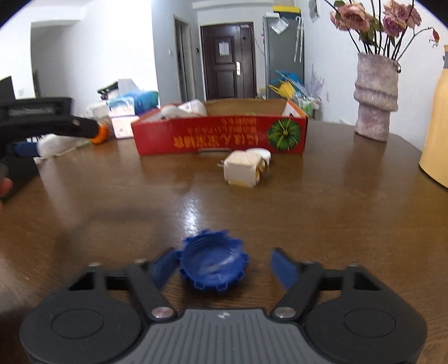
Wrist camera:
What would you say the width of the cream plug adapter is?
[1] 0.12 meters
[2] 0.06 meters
2
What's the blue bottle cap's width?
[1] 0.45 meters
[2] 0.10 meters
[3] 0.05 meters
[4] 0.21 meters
3
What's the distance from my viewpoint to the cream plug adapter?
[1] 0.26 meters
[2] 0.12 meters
1
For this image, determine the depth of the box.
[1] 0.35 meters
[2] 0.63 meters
1
